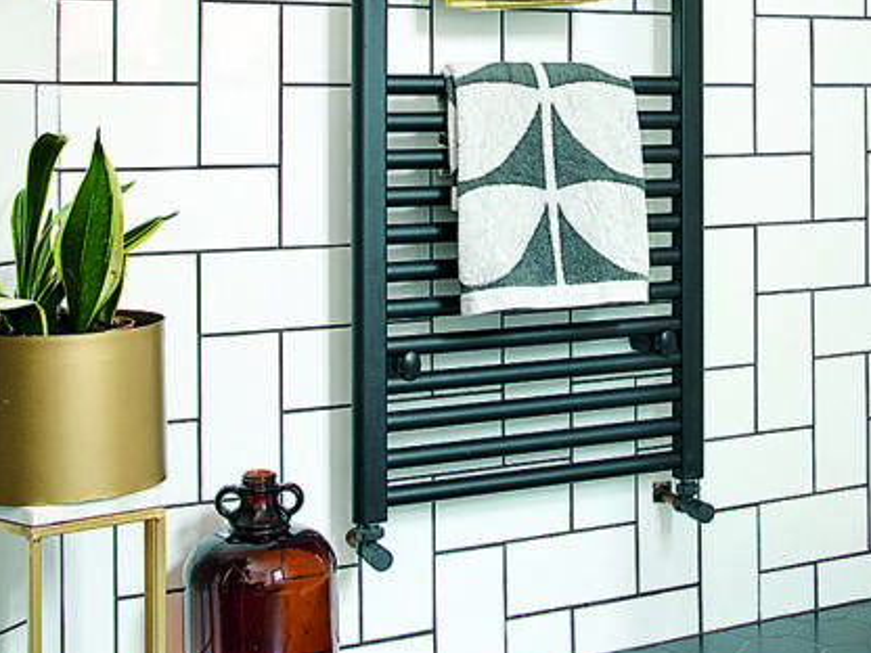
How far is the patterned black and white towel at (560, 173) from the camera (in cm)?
213.5
